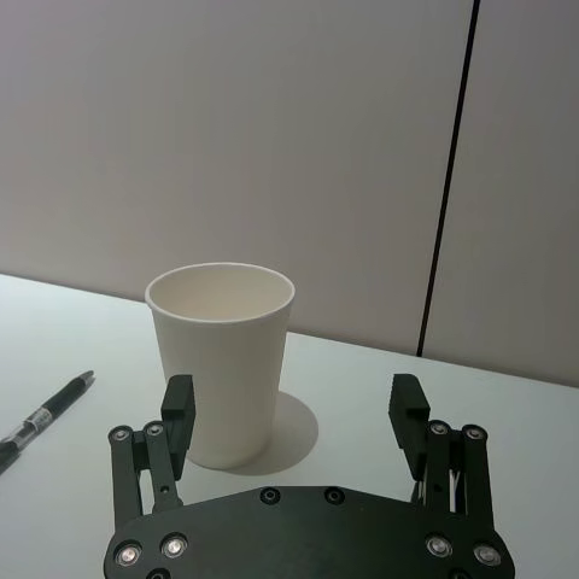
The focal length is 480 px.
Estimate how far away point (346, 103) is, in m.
0.370
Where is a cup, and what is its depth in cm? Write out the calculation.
Pixel: (216, 300)
Edge pixels: (212, 263), (259, 452)
Span in pixels = sqrt((259 - 212)^2 + (452 - 263)^2) = 195 px
True span: about 12.5 cm
Depth = focal length * true span / span in pixels = 480 * 12.5 / 195 = 30.8 cm
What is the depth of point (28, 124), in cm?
49.2
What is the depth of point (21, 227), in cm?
55.4
